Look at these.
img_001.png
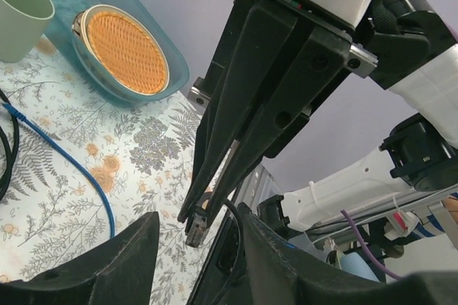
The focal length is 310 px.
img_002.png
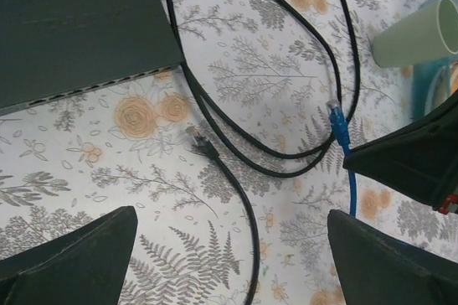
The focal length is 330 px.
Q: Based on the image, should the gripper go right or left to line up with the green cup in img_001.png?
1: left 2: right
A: 1: left
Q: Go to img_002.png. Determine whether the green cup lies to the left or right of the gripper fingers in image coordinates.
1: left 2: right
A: 2: right
